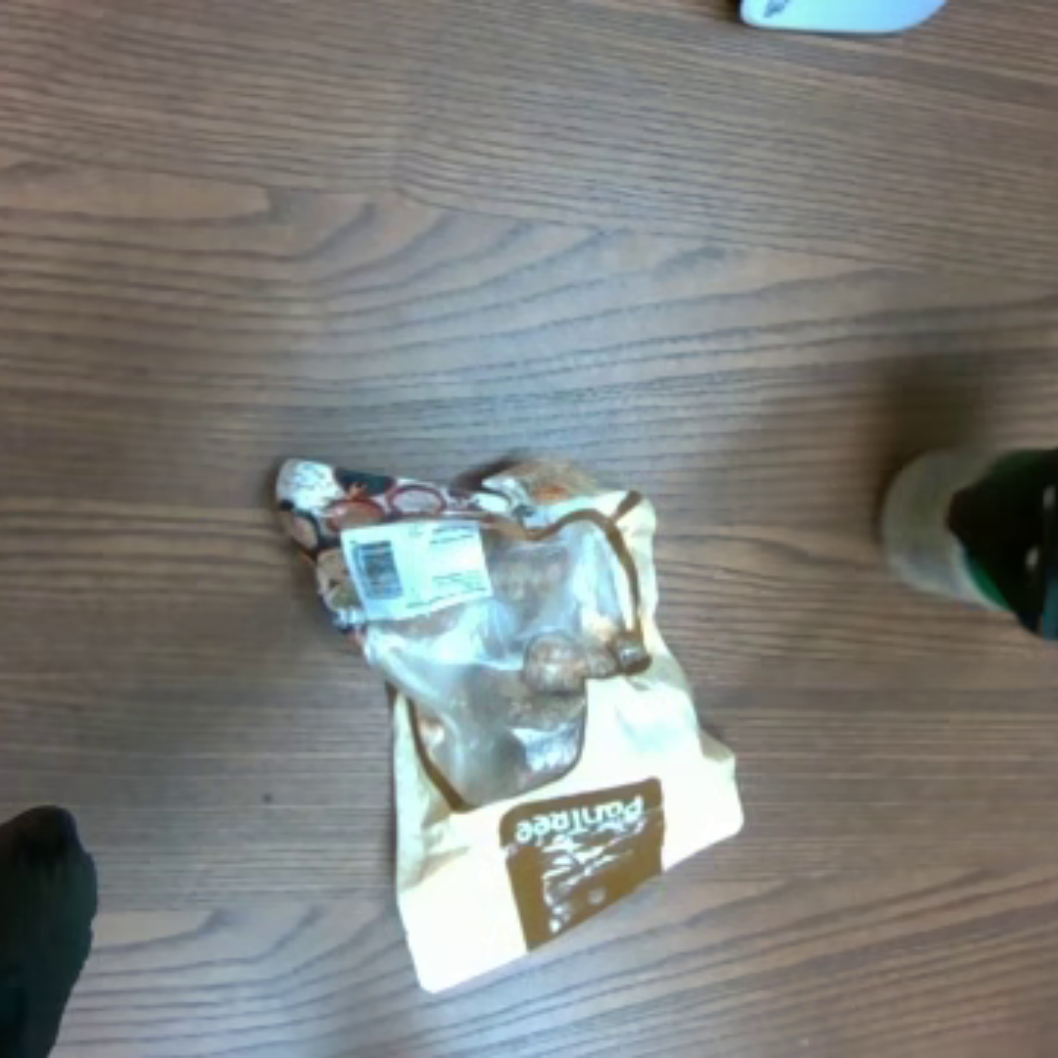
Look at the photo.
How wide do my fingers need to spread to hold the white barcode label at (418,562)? 0.048 m
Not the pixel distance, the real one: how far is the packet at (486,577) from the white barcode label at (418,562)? 0.025 m
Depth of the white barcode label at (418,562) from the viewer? 0.347 m
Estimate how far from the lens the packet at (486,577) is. 0.351 m
